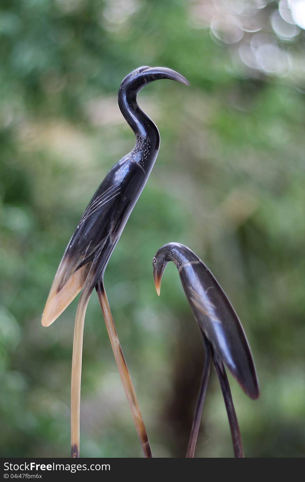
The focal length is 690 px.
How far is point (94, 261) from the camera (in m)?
0.381
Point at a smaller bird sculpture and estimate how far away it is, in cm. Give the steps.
Pixel: (213, 335)
Endpoints: (183, 245), (242, 456)
Size in the image = √((242 - 183)² + (456 - 245)²) = 219 px
Physical size ≈ 11.3 cm
Distance from the camera = focal length × physical size / size in the image = 690 × 11.3 / 219 = 35.6 cm
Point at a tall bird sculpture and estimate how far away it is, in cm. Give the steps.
Pixel: (105, 240)
Endpoints: (73, 454), (140, 69)
Size in the image = √((140 - 73)² + (454 - 69)²) = 391 px
Physical size ≈ 21.4 cm
Distance from the camera = focal length × physical size / size in the image = 690 × 21.4 / 391 = 37.8 cm
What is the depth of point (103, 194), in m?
0.377
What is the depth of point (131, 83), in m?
0.377
